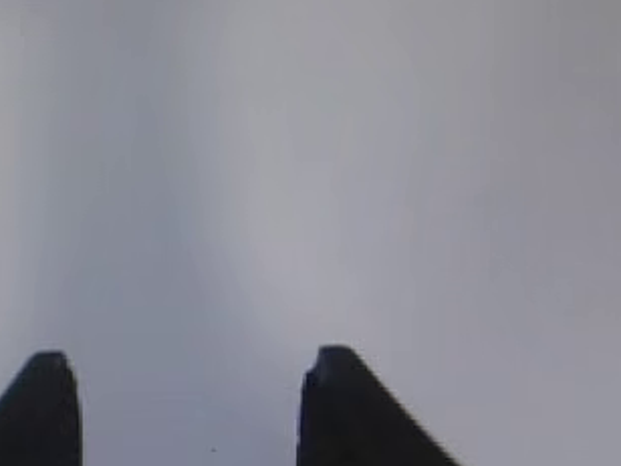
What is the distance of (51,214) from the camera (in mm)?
280

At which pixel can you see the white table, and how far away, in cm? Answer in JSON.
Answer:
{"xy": [150, 31], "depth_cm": 26.9}

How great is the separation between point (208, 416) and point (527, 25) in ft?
0.476

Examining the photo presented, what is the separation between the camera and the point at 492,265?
0.967 ft

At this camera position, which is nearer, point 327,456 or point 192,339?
point 327,456

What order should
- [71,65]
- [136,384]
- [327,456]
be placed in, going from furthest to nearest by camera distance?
[136,384] → [71,65] → [327,456]

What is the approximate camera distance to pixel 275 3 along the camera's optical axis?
0.270 m

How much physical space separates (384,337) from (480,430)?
1.61 inches

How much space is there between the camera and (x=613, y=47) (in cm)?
28.2

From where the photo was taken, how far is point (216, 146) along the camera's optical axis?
279 mm

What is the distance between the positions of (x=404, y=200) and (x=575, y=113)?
0.172 feet

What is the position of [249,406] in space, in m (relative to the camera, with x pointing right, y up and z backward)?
(-0.019, -0.052, -0.300)

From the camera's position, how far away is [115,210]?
28.1 centimetres

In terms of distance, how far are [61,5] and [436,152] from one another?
11.3 cm

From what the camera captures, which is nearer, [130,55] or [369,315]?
[130,55]

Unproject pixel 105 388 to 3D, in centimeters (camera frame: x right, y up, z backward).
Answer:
(-6.1, -4.7, -29.4)

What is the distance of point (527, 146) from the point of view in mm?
287

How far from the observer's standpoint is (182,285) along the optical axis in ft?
0.946
